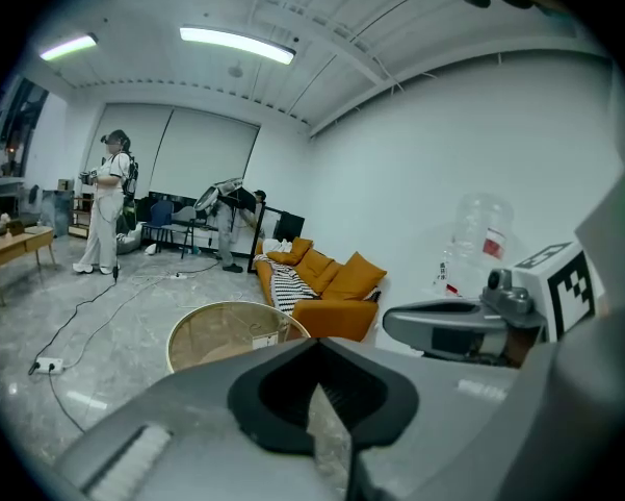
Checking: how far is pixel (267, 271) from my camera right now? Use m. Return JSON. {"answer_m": 1.61}
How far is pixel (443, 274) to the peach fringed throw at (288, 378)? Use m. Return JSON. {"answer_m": null}
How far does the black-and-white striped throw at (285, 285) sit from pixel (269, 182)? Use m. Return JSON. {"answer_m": 2.07}
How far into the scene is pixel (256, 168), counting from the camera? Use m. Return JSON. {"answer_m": 2.49}
